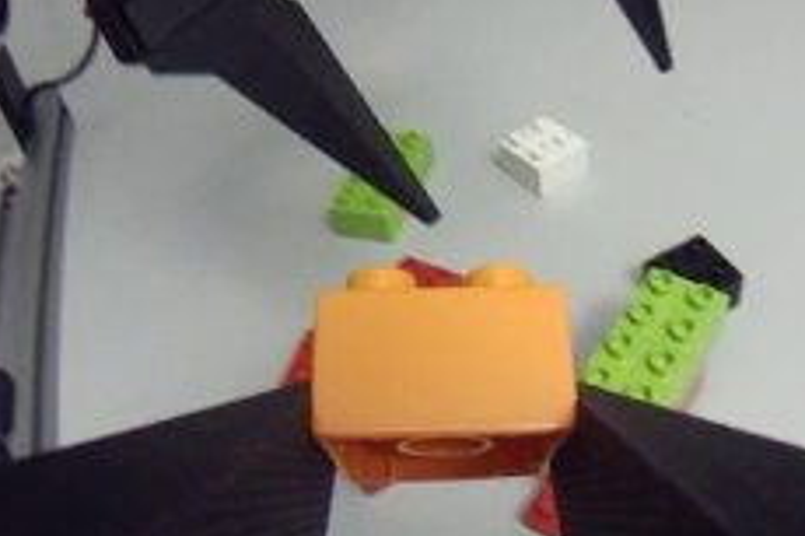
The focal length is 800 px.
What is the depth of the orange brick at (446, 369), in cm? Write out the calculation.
Real span ≈ 3.3 cm
Edges: (310, 384), (571, 357)
Span in pixels = √((571 − 310)² + (384 − 357)²) = 262 px
Distance = focal length × real span / span in pixels = 800 × 3.3 / 262 = 10.1 cm
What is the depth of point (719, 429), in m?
0.077
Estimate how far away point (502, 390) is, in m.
0.096
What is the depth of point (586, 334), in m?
0.328
